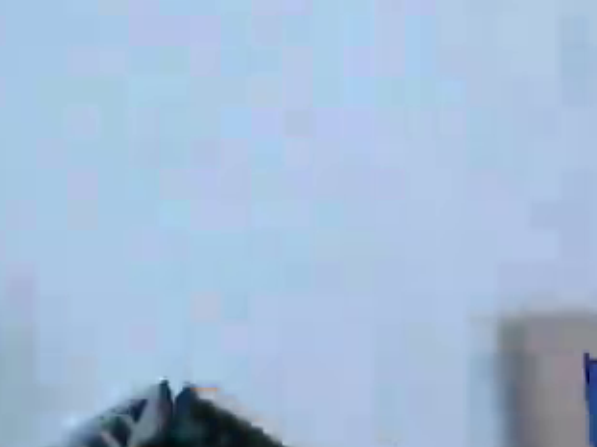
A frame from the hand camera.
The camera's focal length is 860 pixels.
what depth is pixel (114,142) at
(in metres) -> Roughly 0.202 metres from the viewpoint.
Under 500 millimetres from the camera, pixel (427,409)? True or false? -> true
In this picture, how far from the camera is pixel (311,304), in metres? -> 0.194 metres, roughly.
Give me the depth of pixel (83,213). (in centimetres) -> I'd say 19.7 centimetres.
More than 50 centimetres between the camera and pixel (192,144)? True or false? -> false
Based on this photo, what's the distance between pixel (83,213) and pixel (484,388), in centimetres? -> Close to 9.8 centimetres.
